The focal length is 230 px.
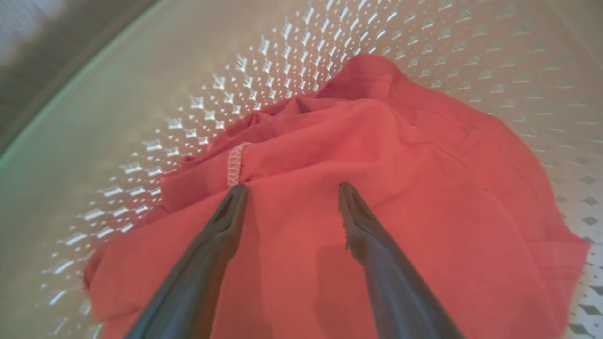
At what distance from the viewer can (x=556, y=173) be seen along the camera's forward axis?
23.4 cm
